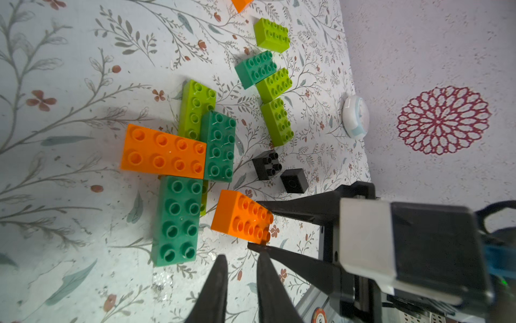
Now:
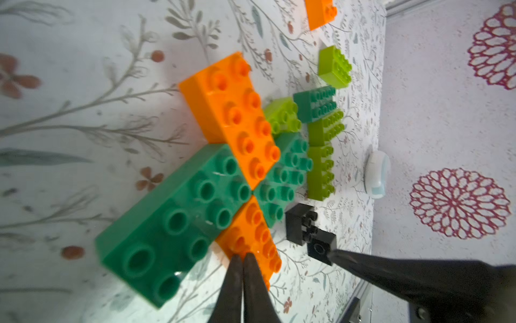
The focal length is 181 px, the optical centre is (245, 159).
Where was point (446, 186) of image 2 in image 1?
[427, 108]
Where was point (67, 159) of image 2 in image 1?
[81, 139]
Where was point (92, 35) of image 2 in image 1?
[75, 68]
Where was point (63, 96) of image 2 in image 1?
[69, 105]
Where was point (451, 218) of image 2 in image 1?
[439, 136]
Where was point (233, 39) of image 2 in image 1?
[168, 41]
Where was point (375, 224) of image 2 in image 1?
[373, 165]
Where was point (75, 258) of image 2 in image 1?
[100, 192]
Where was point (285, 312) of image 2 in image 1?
[273, 236]
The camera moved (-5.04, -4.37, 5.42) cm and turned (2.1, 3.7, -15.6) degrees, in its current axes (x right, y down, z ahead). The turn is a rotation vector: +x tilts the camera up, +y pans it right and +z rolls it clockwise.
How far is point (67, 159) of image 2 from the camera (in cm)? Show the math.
Same point in image 1: (81, 139)
Lens distortion: small
Corrected for the turn = (81, 139) rotated by (-2.1, -3.7, 15.6) degrees = (71, 97)
Parallax in y = 97 - 159 = -62 px
Pixels from centre = 97 - 159 = -62 px
Depth = (focal length * move down - pixels from centre * move ahead) / parallax = (181 * (-4.37) - (-62) * 5.42) / (-62) = (-790.97 - (-336.04)) / (-62) = -454.93 / (-62) = 7.3 cm
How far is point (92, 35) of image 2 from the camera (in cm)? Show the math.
Same point in image 1: (75, 68)
Lens distortion: small, but non-square pixels can throw off triangulation
Estimated depth: about 7.9 cm
